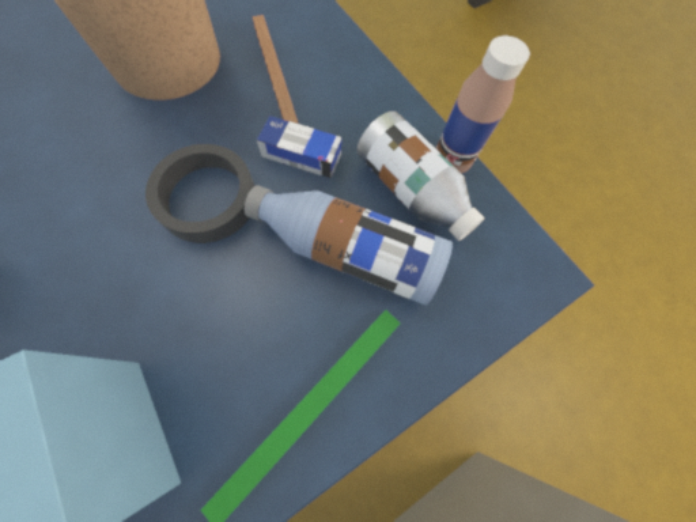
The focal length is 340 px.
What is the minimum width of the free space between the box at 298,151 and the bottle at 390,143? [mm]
19mm

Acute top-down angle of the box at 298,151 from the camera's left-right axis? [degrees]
19 degrees

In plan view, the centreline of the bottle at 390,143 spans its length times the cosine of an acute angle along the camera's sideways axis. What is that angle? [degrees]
51 degrees

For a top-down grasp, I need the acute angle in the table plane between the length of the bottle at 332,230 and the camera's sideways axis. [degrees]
22 degrees

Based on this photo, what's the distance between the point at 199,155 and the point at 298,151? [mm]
99mm

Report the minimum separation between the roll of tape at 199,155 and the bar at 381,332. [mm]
157mm

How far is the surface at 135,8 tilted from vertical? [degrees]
1 degree

